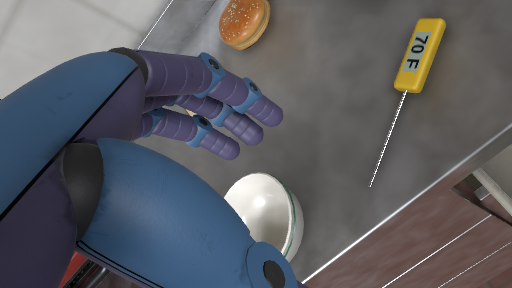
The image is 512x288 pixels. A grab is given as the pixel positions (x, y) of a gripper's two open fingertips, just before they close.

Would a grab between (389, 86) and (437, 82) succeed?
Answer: Yes

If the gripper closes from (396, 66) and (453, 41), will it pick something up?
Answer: Yes

